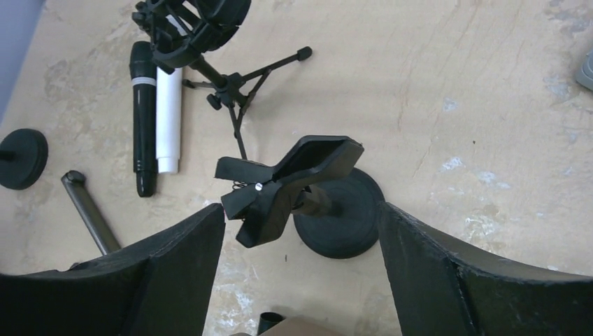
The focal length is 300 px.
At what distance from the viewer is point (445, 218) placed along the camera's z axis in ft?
1.088

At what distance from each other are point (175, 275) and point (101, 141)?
49.8cm

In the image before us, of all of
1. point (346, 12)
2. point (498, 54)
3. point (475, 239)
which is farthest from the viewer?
point (346, 12)

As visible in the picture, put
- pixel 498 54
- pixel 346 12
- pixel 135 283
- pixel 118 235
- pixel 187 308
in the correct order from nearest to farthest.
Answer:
pixel 135 283 < pixel 187 308 < pixel 498 54 < pixel 346 12 < pixel 118 235

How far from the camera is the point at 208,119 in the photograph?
442mm

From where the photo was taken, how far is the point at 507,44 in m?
0.346

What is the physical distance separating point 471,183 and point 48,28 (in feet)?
2.575

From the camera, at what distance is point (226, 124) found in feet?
1.416

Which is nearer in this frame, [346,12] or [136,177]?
[346,12]

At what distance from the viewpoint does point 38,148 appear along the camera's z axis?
512mm

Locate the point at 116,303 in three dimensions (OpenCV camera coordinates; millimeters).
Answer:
(-42, 30, 68)

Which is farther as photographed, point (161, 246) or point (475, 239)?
point (475, 239)

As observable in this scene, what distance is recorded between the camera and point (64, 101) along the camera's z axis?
535 mm

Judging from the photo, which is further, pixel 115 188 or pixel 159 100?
pixel 115 188

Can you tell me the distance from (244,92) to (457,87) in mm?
276

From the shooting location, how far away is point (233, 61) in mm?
448

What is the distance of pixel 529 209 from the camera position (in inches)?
12.23

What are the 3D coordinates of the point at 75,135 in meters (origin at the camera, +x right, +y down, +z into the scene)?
(-0.386, -0.063, 0.512)

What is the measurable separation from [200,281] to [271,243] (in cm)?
26.9

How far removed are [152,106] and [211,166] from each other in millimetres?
130

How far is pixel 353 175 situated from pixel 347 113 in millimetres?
83

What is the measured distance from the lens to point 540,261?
0.985 feet

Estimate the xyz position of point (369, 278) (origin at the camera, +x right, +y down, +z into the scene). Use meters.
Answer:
(0.076, 0.120, 0.342)
